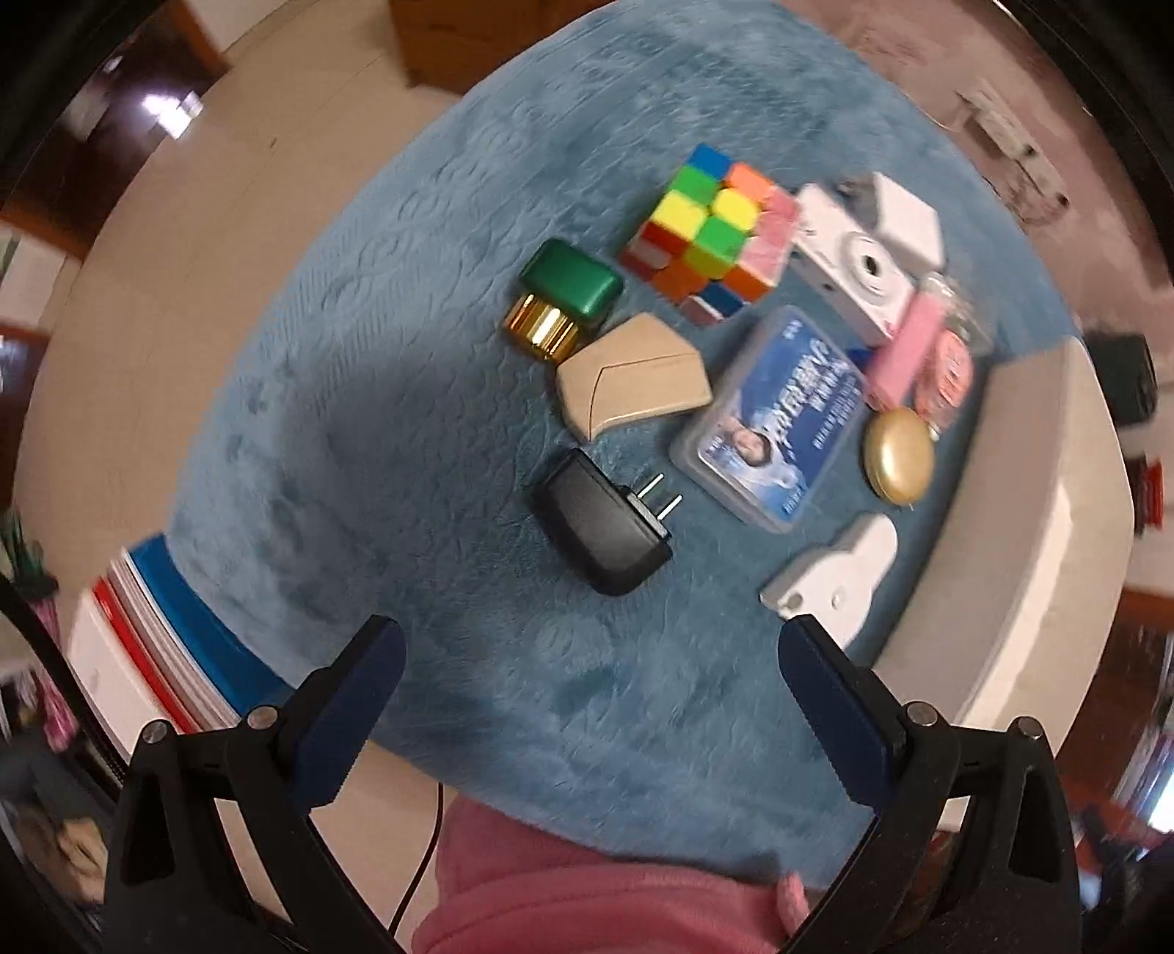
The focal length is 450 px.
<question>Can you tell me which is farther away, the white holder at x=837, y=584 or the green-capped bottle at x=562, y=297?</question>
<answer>the white holder</answer>
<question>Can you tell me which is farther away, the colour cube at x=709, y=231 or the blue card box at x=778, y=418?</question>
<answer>the blue card box</answer>
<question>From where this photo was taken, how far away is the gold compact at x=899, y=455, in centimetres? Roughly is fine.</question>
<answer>22 centimetres</answer>
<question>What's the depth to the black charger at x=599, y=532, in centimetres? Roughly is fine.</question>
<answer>20 centimetres</answer>
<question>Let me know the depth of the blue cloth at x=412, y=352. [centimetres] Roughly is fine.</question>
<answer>20 centimetres</answer>
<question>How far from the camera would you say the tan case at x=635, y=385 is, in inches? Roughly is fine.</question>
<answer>8 inches</answer>
